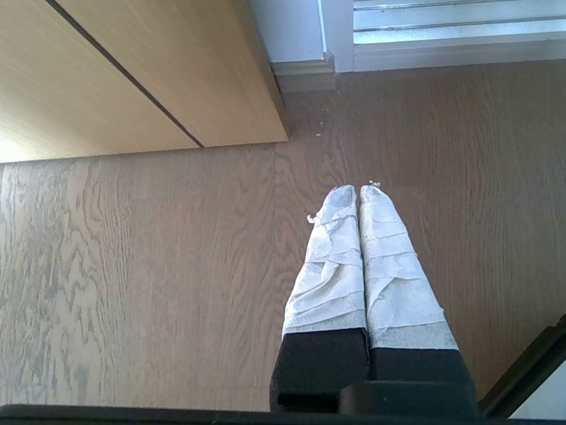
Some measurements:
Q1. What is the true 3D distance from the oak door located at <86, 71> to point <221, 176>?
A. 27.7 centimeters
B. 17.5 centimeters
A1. A

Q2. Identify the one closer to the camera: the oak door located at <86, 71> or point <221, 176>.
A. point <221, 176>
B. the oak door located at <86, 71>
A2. B

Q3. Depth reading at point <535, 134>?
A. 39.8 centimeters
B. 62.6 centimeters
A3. B

